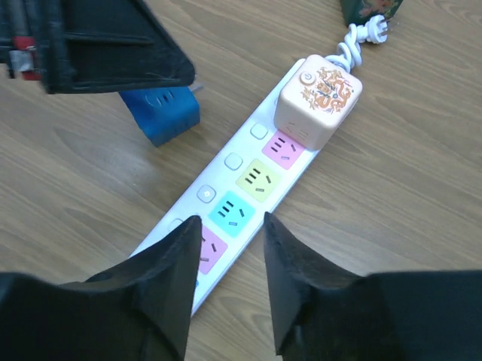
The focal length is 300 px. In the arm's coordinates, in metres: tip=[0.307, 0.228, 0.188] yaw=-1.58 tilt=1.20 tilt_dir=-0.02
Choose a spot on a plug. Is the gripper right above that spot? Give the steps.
Plug: pixel (169, 113)
Going straight down, the gripper lands at: (237, 249)
Gap right in the image: about -0.057 m
Gap up in the image: about 0.111 m
Image right, in the arm's axes = (cos(yaw), sin(yaw)) = (cos(-1.58), sin(-1.58)) = (-0.009, -1.000)
Image up, in the arm's axes = (-sin(yaw), cos(yaw)) = (1.000, -0.009)
Move = gap right * image right + gap up * image up = -0.057 * (-0.009, -1.000) + 0.111 * (1.000, -0.009) = (0.112, 0.056) m
New position = tip + move = (0.307, 0.228) + (0.112, 0.056) = (0.419, 0.284) m
Length of the move = sqrt(0.112^2 + 0.056^2) = 0.125 m
Lined up (within 0.02 m)? 0.125 >= 0.02, so no
